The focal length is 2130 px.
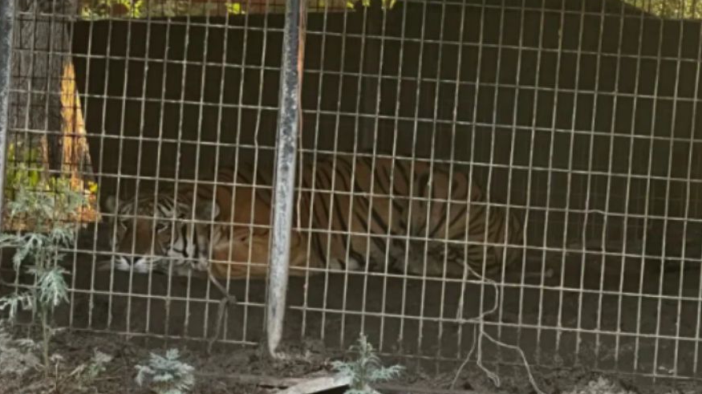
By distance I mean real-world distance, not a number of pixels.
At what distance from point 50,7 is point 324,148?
203 inches

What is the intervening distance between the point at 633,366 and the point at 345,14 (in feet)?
7.19

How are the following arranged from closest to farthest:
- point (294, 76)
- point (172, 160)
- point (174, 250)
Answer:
point (294, 76) < point (174, 250) < point (172, 160)

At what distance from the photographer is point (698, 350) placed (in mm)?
10161

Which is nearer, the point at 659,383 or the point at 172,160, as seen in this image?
the point at 659,383

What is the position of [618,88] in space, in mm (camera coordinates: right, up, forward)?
(1874, 758, 14941)

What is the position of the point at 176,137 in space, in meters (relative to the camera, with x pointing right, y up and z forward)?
(-1.28, 0.43, 15.54)

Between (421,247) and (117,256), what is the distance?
2548mm

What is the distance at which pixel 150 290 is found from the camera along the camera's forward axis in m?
10.2

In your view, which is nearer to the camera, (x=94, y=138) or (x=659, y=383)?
(x=659, y=383)

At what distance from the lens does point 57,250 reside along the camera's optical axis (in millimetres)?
8593

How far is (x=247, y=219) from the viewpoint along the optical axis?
1429cm

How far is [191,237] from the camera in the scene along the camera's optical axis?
12613mm

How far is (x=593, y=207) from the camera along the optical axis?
15505mm

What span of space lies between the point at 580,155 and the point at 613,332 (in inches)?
245

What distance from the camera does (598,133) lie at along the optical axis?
30.8ft

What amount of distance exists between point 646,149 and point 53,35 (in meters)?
5.06

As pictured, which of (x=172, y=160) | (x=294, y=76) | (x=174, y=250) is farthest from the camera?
(x=172, y=160)

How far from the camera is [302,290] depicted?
12.6m

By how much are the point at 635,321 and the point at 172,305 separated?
7.96 ft

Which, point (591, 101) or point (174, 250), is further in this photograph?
point (591, 101)

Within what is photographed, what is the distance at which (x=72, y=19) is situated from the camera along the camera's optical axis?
402 inches

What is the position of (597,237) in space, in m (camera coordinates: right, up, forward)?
(1.77, -0.29, 15.35)
